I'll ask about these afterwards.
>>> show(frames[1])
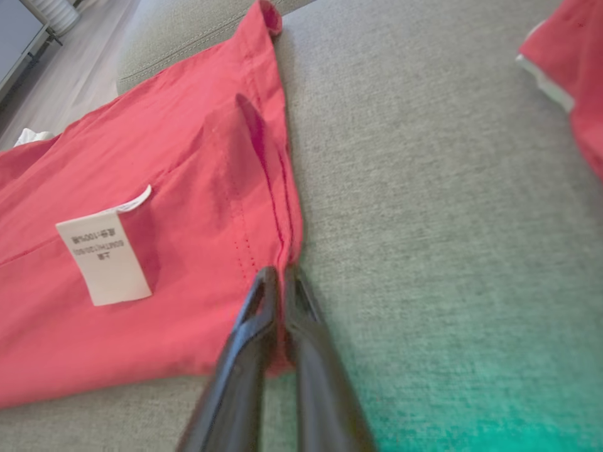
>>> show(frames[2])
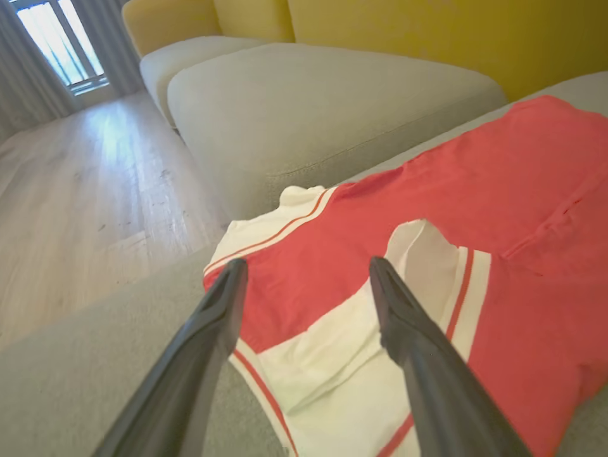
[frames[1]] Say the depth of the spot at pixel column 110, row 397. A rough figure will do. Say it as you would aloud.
Four inches.

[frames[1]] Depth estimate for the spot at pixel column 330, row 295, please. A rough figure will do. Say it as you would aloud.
Four inches.

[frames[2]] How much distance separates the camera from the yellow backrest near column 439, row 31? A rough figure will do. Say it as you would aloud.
Twenty-eight inches.

